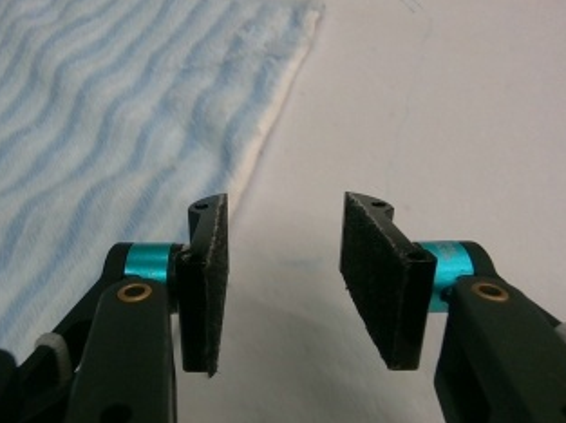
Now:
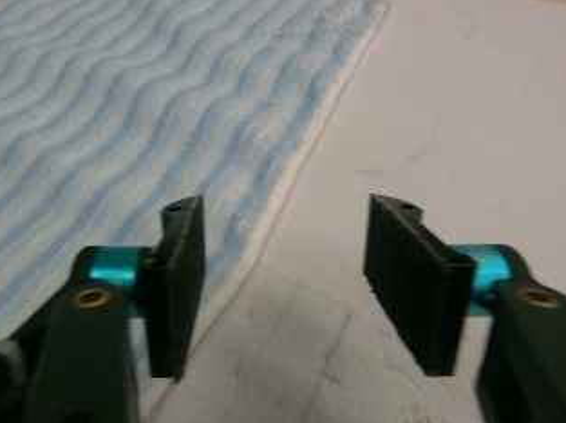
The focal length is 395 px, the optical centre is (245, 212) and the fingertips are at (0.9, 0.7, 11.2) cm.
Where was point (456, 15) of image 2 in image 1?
[407, 10]
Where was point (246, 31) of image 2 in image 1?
[146, 67]
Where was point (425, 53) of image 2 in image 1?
[370, 73]
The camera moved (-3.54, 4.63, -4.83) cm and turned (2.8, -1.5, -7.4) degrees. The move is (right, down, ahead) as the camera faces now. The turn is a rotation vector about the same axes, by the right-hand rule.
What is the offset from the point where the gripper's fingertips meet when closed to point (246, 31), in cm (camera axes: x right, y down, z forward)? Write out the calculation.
In image 1: (146, 67)
Lens distortion: small
With the camera's turn undone = (146, 67) rotated by (-2.8, 1.5, 7.4) degrees = (176, 79)
Parallax in x = 176 - 246 = -70 px
Pixels from centre = 176 - 245 = -69 px
Depth = (focal length · move right - pixels from centre · move ahead) / parallax = (395 · (-3.54) - (-69) · (-4.83)) / (-70) = (-1398.3 - 333.27) / (-70) = -1731.57 / (-70) = 24.7 cm
Right of the camera = (x - centre x) · depth / focal length = (246 - 245) · 24.7 / 395 = 0.1 cm
Down from the camera = (y - centre y) · depth / focal length = (31 - 212) · 24.7 / 395 = -11.3 cm
From the fingertips = (right, down, depth) - fingertips = (0.1, -11.3, 24.7) - (0.9, 0.7, 11.2) = (-0.8, -12.0, 13.5) cm
Between the fingers? no
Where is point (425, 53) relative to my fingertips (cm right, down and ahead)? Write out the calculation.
In image 1: (370, 73)
Lens distortion: small
With the camera's turn undone = (370, 73) rotated by (-2.8, 1.5, 7.4) degrees = (395, 111)
Parallax in y = 111 - 53 = 58 px
Pixels from centre = 111 - 212 = -101 px
Depth = (focal length · move down - pixels from centre · move ahead) / parallax = (395 · 4.63 - (-101) · (-4.83)) / 58 = (1828.85 - 487.83) / 58 = 1341.02 / 58 = 23.1 cm
Right of the camera ≈ 10.7 cm
Down from the camera ≈ -9.4 cm
From the fingertips = (right, down, depth) - fingertips = (10.7, -9.4, 23.1) - (0.9, 0.7, 11.2) = (9.8, -10.1, 11.9) cm
Between the fingers? no
